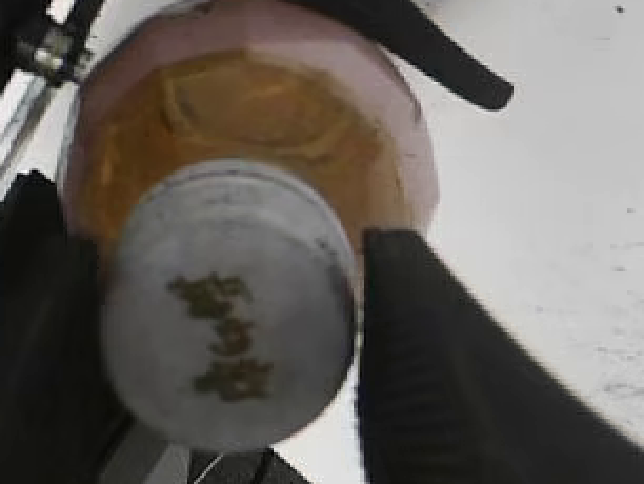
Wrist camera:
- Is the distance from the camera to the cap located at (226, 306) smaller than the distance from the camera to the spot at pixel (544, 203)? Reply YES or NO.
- YES
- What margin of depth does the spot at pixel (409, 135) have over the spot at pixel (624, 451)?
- approx. 7.9 centimetres
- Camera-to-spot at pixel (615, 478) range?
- approx. 7.7 centimetres
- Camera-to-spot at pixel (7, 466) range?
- approx. 8.0 centimetres
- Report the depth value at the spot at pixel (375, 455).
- approx. 11.7 centimetres
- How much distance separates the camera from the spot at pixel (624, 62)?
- approx. 32.1 centimetres
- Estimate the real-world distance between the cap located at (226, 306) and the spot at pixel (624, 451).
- approx. 4.5 centimetres
